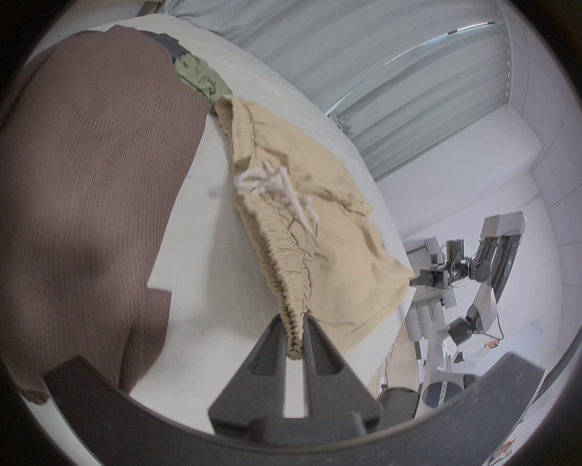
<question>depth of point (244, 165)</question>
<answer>approximately 0.167 meters</answer>
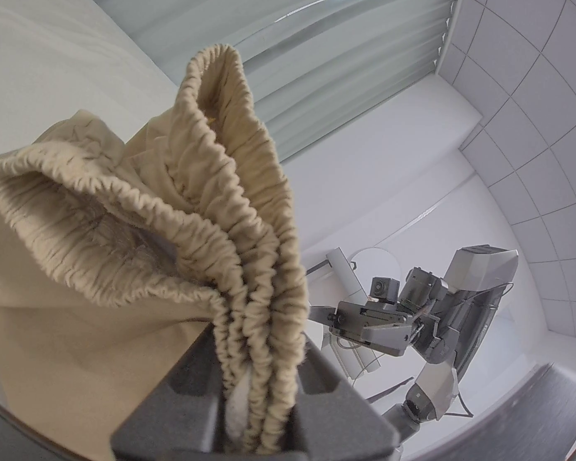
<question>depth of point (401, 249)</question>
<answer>approximately 2.572 meters</answer>
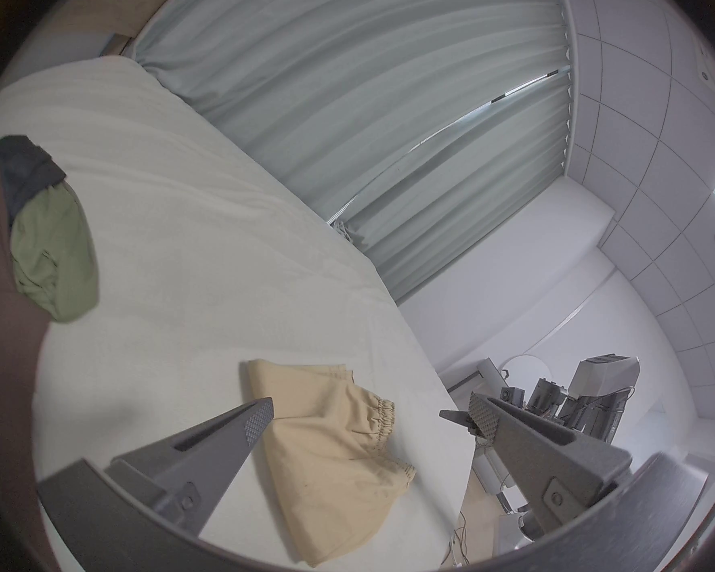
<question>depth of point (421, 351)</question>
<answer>approximately 1.108 meters</answer>
